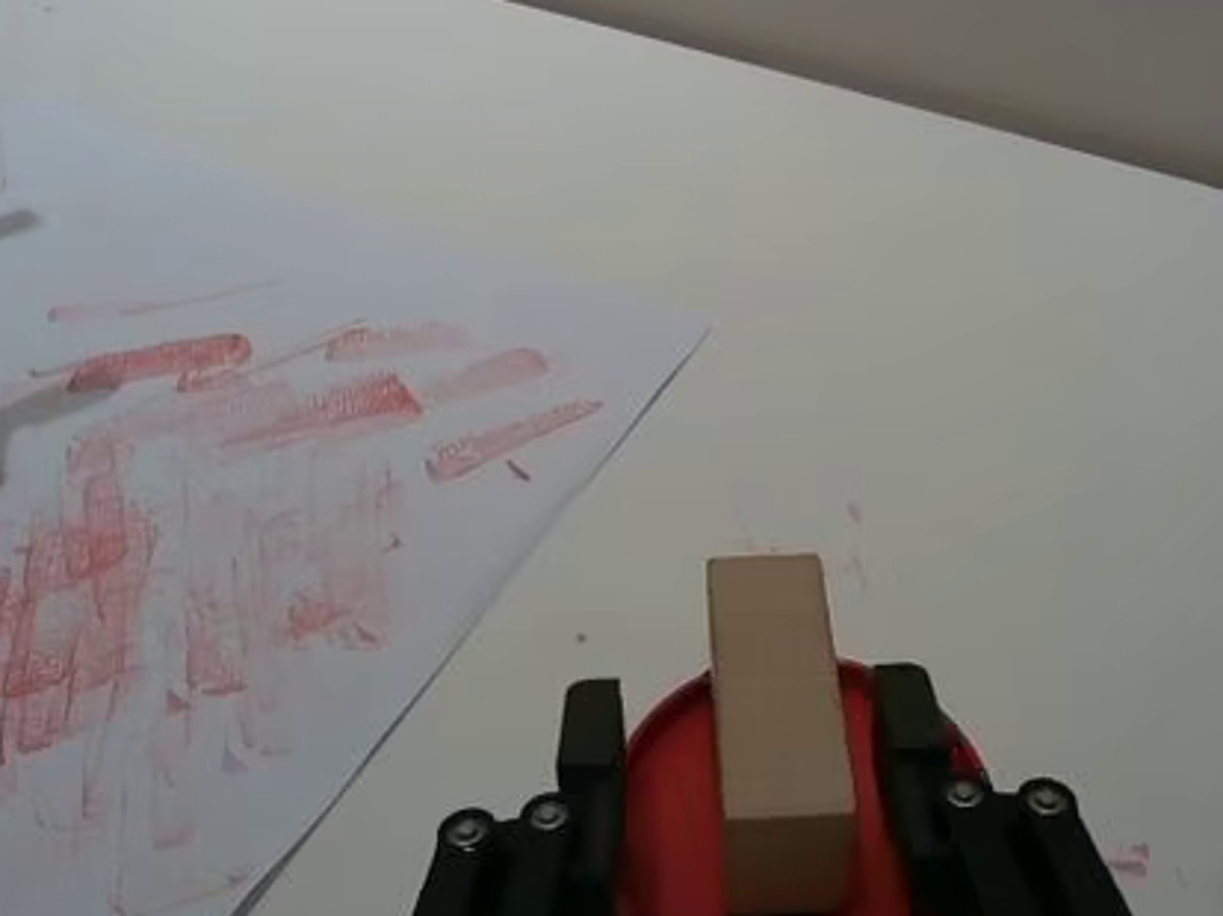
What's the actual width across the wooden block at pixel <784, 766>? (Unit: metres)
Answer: 0.015 meters or so.
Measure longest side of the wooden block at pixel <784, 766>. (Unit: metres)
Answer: I'd say 0.046 meters.
